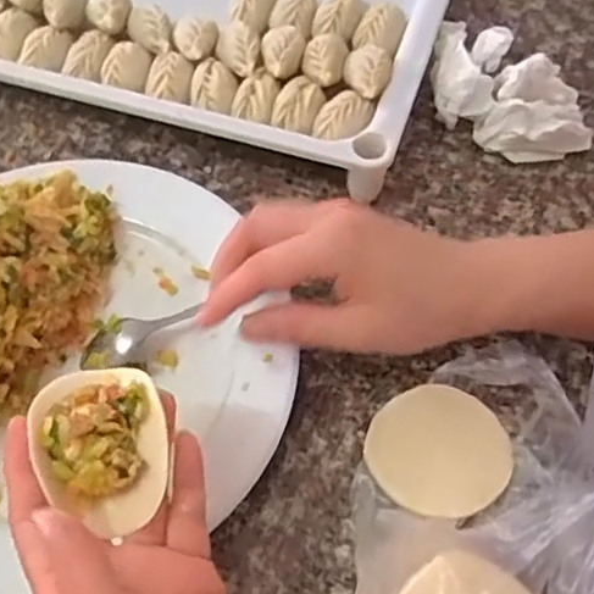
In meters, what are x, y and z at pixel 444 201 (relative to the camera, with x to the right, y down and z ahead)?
(0.089, -0.057, 0.470)

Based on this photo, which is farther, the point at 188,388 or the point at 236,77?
the point at 236,77

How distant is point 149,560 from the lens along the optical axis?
292 millimetres

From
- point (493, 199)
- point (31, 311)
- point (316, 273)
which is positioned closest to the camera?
point (316, 273)

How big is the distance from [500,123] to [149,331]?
0.241m

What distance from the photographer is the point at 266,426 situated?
0.378m

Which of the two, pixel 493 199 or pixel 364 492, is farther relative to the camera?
pixel 493 199

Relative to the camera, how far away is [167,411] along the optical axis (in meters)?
0.300

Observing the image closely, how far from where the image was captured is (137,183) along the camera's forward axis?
0.453m

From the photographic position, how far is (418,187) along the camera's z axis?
1.563 ft

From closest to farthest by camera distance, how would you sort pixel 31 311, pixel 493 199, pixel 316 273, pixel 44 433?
pixel 44 433
pixel 316 273
pixel 31 311
pixel 493 199

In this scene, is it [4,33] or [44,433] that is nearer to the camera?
[44,433]

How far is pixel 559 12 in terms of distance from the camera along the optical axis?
21.42 inches

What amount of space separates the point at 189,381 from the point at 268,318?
7.9 centimetres

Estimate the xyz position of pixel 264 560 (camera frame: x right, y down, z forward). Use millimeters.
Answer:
(-16, 131, 369)

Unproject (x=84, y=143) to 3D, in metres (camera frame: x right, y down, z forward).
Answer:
(-0.139, -0.100, 0.499)

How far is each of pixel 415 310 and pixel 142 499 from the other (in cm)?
14.3

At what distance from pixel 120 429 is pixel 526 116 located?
0.307m

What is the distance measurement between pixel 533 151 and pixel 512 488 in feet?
0.695

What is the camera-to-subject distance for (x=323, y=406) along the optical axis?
0.408 metres

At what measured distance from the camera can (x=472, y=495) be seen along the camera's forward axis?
381mm

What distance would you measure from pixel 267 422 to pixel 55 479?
0.120 metres

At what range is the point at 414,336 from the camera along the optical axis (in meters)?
0.348
